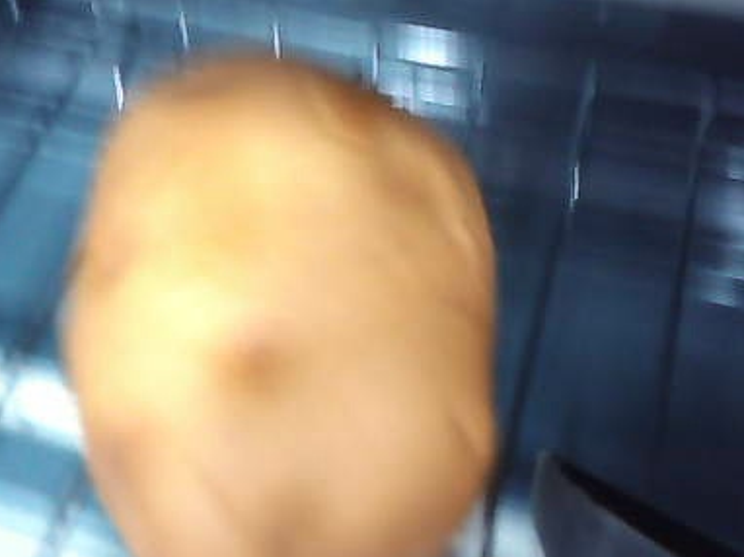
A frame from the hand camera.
Operator: What is the fingertip distance to the potato seen at (279, 322)? Measure in centimetres. Roughly is fine.
Robot: It measures 3 cm.
